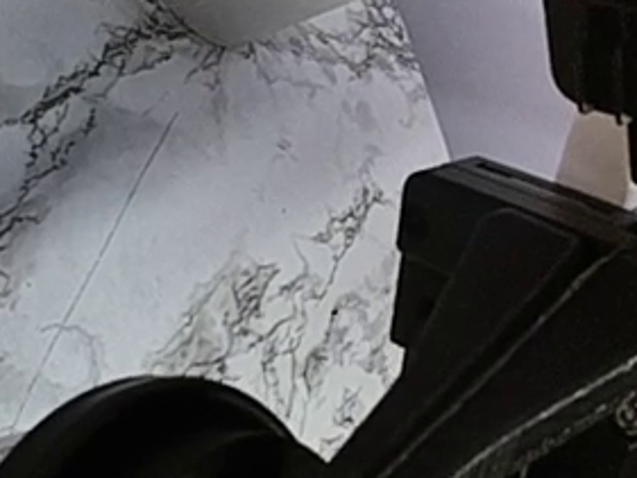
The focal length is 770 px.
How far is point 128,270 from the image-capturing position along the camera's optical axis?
10.45 inches

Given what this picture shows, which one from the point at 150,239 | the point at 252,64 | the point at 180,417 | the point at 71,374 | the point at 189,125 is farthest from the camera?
the point at 252,64

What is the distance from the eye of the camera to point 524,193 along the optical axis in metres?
0.15

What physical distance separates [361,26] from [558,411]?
0.44m

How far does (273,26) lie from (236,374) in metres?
0.16

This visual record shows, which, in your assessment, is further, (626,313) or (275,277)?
(275,277)

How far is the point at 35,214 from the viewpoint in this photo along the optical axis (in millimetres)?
234

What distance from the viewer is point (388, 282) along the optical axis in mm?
455

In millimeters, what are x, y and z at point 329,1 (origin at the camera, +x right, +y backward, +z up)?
(6, -328, 105)

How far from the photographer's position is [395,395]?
111 millimetres

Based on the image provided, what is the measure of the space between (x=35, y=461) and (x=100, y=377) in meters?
0.16

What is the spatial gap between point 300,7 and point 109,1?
8.6cm

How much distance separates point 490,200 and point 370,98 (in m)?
0.35

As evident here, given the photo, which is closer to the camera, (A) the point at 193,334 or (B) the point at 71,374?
(B) the point at 71,374

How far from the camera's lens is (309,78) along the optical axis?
1.392 feet

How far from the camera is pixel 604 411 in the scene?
11.1 centimetres

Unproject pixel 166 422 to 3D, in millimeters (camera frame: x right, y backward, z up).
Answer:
(-21, -105, -26)

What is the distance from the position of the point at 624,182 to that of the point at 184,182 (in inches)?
7.66

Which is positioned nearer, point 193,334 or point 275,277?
point 193,334

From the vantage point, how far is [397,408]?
0.11 m

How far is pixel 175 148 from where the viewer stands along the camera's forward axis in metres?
0.30

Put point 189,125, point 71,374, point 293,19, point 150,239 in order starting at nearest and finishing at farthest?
1. point 71,374
2. point 150,239
3. point 189,125
4. point 293,19

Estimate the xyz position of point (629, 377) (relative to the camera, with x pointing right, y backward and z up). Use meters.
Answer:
(0.048, -0.110, -0.020)
